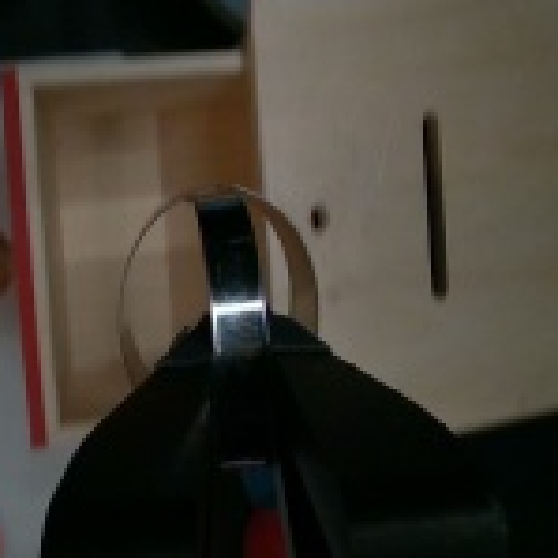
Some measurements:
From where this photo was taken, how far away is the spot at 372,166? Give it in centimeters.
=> It's roughly 25.7 centimeters from the lens.
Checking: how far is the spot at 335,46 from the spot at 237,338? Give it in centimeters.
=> I get 16.2 centimeters.
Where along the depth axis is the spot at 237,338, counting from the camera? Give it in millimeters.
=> The depth is 115 millimeters.
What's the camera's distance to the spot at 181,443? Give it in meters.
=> Somewhere near 0.086 meters.
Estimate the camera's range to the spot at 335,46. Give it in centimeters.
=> About 25.1 centimeters from the camera.
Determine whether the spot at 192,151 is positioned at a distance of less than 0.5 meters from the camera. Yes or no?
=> yes
